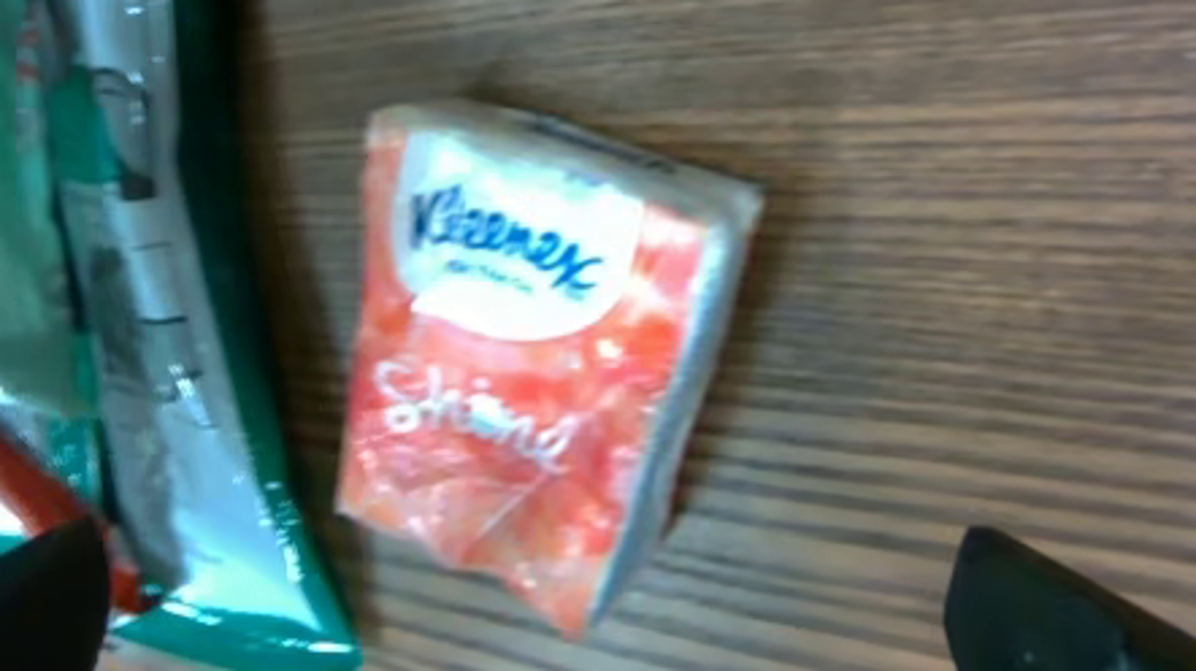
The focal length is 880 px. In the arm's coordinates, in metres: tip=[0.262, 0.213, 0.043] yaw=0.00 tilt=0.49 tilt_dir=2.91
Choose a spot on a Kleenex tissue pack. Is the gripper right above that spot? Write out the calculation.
Kleenex tissue pack: pixel (537, 390)
Going straight down, the gripper lands at: (628, 441)
Gap right in the picture ≈ -0.013 m
Gap up in the picture ≈ 0.005 m
Picture right, in the arm's axes = (cos(yaw), sin(yaw)) = (cos(0.00), sin(0.00)) = (1.000, 0.000)
Picture up, in the arm's axes = (-sin(yaw), cos(yaw)) = (0.000, 1.000)
Move = gap right × picture right + gap up × picture up = -0.013 × (1.000, 0.000) + 0.005 × (0.000, 1.000) = (-0.013, 0.005) m
Goal = tip + move = (0.262, 0.213) + (-0.013, 0.005) = (0.249, 0.218) m
Distance to move = √((-0.013)² + 0.005²) = 0.014 m
Lined up (within 0.02 m)? 0.014 < 0.02, so yes
